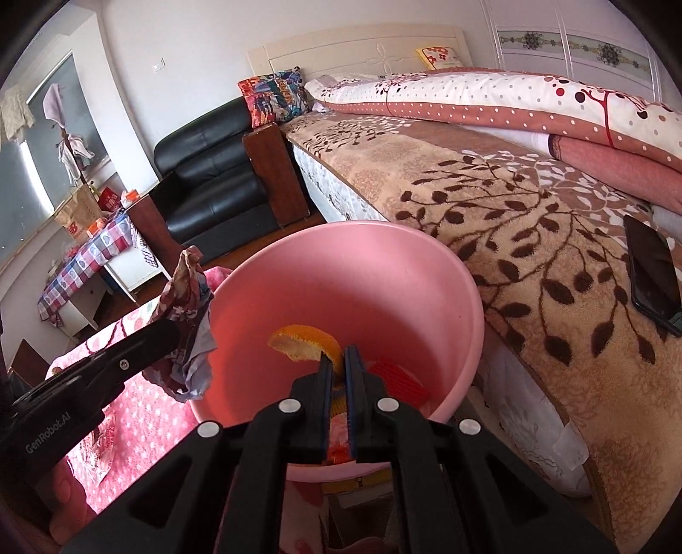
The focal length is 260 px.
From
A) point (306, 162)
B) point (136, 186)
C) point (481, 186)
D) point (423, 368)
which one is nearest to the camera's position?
point (481, 186)

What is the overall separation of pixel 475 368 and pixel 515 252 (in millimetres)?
133

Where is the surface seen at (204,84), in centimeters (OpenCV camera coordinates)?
(-91.6, -139.9, 120.3)

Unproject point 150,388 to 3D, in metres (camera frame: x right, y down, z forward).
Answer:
(-0.198, 0.104, 0.209)

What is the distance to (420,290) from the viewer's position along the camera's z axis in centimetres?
23.8

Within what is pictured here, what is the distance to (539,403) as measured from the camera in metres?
0.167

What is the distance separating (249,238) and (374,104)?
0.932m

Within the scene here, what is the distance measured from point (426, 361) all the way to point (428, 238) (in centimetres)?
16.0

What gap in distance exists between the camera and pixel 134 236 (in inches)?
42.37

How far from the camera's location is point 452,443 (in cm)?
6.3

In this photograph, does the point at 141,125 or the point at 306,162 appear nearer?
the point at 306,162

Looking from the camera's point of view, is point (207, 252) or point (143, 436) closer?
point (143, 436)

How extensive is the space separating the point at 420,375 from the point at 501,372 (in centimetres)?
12.3

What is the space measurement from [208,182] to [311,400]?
64.06 inches

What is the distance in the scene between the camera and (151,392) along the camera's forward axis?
8.05 inches

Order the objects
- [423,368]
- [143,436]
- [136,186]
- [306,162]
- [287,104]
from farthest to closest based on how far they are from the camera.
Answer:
[136,186]
[287,104]
[306,162]
[423,368]
[143,436]

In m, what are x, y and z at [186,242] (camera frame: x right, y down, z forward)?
(-0.805, -0.247, 1.205)

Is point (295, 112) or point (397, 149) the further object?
point (295, 112)

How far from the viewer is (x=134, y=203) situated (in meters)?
0.984

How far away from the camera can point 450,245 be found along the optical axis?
24.0 centimetres

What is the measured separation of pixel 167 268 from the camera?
1.273 metres

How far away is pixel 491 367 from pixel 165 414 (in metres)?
0.326

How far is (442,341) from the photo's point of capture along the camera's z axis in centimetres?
23.0
